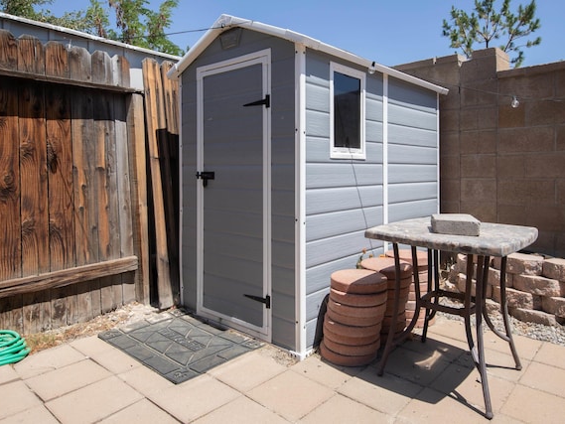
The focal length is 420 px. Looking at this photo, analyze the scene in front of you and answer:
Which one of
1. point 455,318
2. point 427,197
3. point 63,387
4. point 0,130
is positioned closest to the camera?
point 63,387

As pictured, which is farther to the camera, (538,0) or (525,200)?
(538,0)

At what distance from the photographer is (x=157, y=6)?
12808mm

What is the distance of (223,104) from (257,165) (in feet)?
2.14

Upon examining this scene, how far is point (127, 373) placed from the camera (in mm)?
2827

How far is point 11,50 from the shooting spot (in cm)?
316

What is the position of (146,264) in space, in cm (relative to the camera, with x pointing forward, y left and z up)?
(404, 128, -50)

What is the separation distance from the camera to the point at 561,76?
383 centimetres

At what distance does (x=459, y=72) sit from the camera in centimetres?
451

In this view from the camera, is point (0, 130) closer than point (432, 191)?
Yes

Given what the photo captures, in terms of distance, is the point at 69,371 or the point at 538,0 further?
the point at 538,0

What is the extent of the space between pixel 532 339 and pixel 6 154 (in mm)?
4254

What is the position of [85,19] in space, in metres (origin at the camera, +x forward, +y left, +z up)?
(11.48, 5.25, 5.15)

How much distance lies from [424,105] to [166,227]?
2.89 meters

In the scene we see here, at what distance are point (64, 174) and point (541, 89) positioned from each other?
14.2ft

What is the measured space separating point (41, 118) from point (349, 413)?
10.1ft

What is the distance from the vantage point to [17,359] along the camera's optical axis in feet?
9.78

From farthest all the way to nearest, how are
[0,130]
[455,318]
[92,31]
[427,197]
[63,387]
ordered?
1. [92,31]
2. [427,197]
3. [455,318]
4. [0,130]
5. [63,387]

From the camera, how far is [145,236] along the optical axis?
4.01m

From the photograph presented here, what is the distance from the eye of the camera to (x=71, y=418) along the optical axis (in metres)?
2.33

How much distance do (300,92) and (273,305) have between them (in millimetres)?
1563

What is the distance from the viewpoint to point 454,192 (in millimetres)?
4618

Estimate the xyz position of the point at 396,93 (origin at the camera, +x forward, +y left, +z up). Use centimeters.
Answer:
(391, -106, 110)
